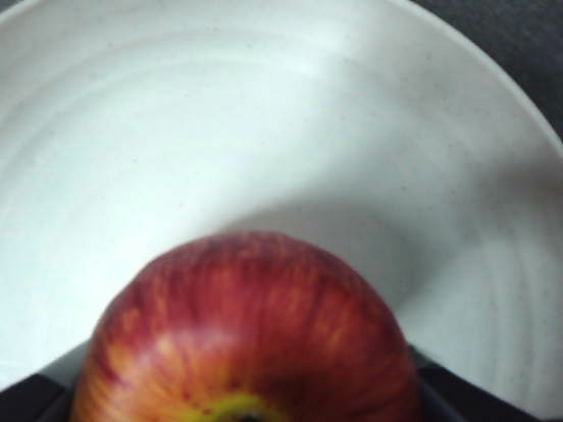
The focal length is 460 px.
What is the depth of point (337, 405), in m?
0.074
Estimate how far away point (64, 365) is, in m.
0.094
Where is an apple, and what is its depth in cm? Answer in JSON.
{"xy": [246, 348], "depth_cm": 7.2}
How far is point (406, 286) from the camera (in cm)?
13.4
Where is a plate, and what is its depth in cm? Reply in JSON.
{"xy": [166, 153], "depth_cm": 13.2}
